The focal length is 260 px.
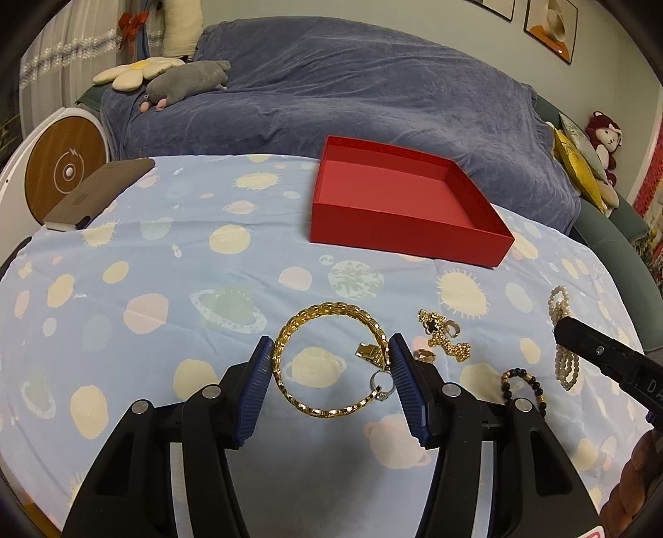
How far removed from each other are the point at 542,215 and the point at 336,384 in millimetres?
1142

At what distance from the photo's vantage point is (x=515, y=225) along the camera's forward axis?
39.9 cm

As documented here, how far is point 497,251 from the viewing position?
26.3 cm

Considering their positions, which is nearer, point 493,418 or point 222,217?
point 493,418

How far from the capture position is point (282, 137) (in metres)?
0.74

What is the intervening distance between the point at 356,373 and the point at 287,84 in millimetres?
1247

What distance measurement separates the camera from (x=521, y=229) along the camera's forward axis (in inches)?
15.35

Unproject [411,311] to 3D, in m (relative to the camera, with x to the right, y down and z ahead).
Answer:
(0.071, 0.030, 0.224)

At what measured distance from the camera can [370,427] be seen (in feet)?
0.49

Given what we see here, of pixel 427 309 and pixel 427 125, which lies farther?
pixel 427 125

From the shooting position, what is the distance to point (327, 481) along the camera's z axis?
122 mm

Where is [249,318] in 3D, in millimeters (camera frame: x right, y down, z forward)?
(-66, 32, 196)

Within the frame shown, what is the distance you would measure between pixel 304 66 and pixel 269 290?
120.5 cm

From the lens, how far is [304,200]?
322 millimetres

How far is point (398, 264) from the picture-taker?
26.3 cm

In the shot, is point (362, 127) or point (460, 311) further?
point (362, 127)

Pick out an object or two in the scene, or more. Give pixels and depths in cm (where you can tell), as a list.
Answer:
- cloth [165, 269]: 21.4 cm
- gold bracelet [327, 360]
- red box [398, 203]: 35.5 cm
- dark bead bracelet [524, 383]
- silver ring [380, 383]
- sofa [373, 83]: 90.5 cm

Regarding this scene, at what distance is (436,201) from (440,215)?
0.04 metres
